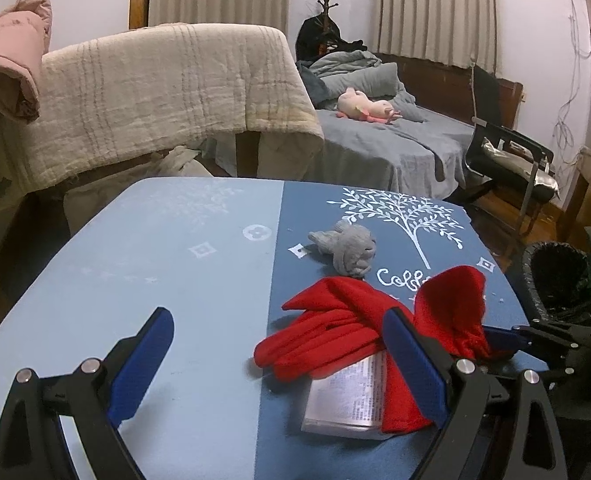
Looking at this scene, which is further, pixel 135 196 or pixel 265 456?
pixel 135 196

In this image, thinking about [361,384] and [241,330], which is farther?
[241,330]

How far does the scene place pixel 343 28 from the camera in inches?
99.66

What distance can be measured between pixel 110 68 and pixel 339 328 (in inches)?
22.08

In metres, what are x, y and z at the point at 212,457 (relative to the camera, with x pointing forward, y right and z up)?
(0.117, -0.047, -0.131)

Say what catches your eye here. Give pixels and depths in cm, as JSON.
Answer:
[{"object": "counter", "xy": [171, 284], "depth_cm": 23.3}, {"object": "grey-sheeted bed", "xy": [387, 143], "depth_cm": 87.2}, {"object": "printed packet", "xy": [347, 399], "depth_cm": 13.2}]

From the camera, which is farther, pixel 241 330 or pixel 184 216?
pixel 184 216

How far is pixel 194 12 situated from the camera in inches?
64.61

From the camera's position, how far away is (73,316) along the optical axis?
182 millimetres

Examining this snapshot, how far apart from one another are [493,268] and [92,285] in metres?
0.465

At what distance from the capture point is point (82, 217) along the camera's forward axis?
3.956ft

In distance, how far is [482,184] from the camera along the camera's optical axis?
157.5 cm

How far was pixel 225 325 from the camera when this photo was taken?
0.203 metres

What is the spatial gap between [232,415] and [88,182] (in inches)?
83.76

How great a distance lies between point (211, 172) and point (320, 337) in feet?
5.740

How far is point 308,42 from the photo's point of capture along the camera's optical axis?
8.002 feet

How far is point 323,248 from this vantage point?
26.6cm

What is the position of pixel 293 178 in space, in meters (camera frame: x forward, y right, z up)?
(0.705, -0.004, 0.162)
